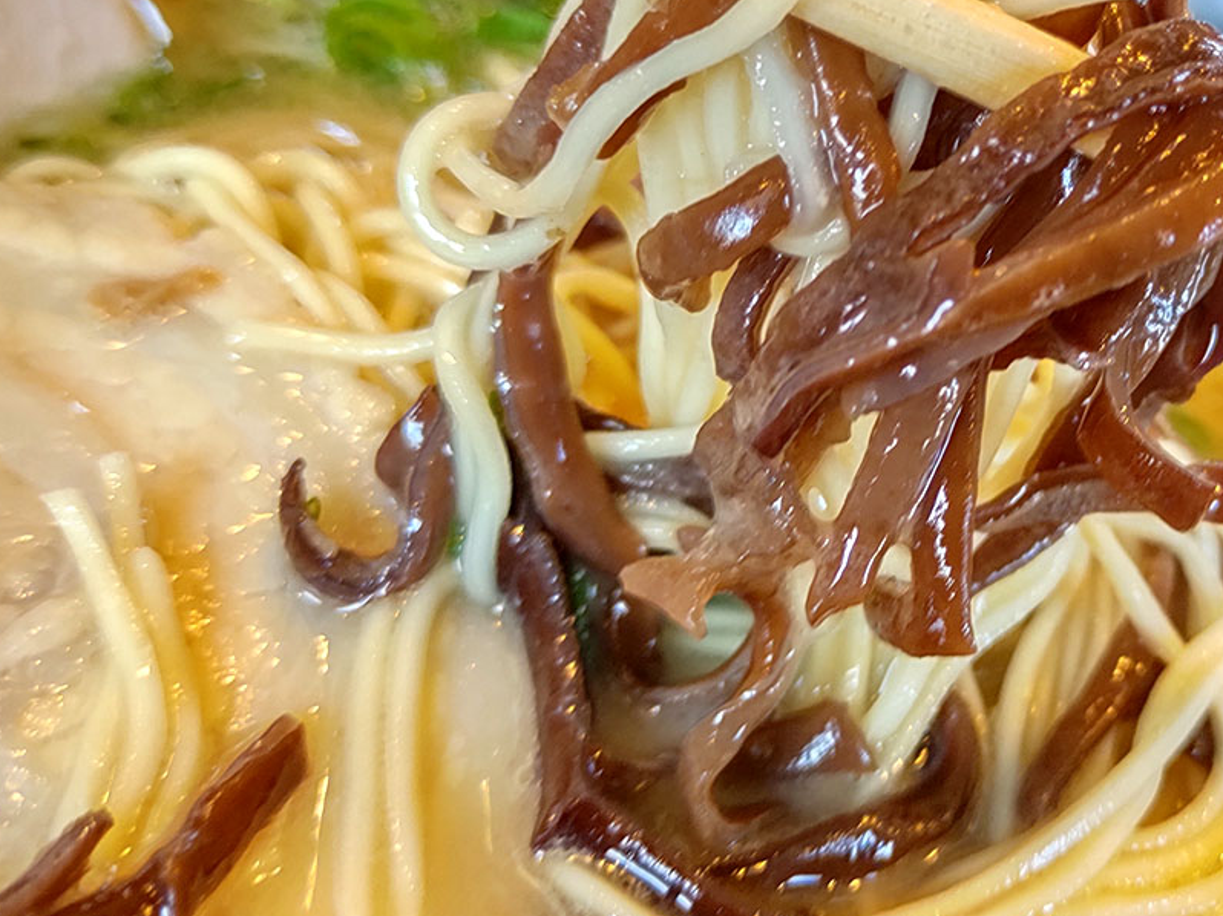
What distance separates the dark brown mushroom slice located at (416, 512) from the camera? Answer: ~17.9 cm.
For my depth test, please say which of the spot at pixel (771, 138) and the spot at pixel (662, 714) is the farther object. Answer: The spot at pixel (662, 714).
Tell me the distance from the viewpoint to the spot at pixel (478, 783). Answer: ~17.7 cm.
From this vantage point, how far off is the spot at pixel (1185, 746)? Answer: ~19.9 cm.
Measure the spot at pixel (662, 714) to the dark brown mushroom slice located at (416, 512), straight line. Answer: ~3.4 cm.
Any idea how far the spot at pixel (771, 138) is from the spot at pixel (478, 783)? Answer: ~7.6 cm.
